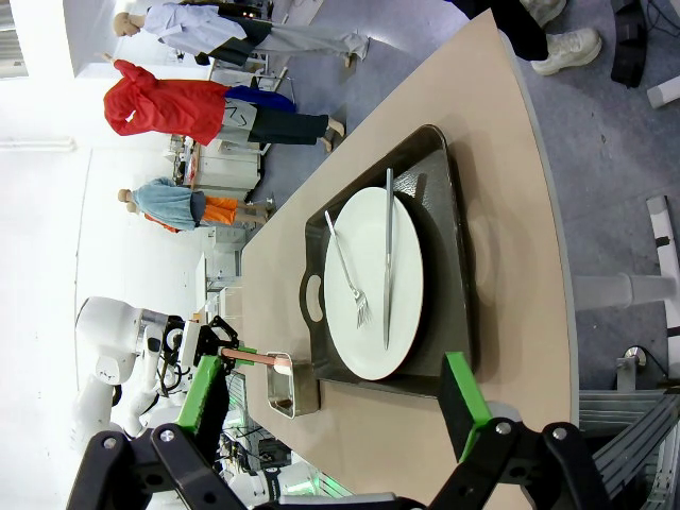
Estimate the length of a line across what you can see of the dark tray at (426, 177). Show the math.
Real size ≈ 29.0 cm
Opposite edges: (374, 165), (393, 391)
Size in pixels = √((393 - 374)² + (391 - 165)²) = 227 px
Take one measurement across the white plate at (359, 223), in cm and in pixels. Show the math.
Real size ≈ 25.5 cm
Opposite edges: (372, 188), (372, 379)
Size in pixels = 379 - 188 = 191 px
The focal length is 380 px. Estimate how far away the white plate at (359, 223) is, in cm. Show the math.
Depth = focal length × real size / size in pixels = 380 × 25.5 / 191 = 50.7 cm
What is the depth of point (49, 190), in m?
3.98
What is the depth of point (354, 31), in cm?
235.6
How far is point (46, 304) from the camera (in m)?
3.75
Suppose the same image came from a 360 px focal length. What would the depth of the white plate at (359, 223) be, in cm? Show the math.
Depth = focal length × real size / size in pixels = 360 × 25.5 / 191 = 48.1 cm
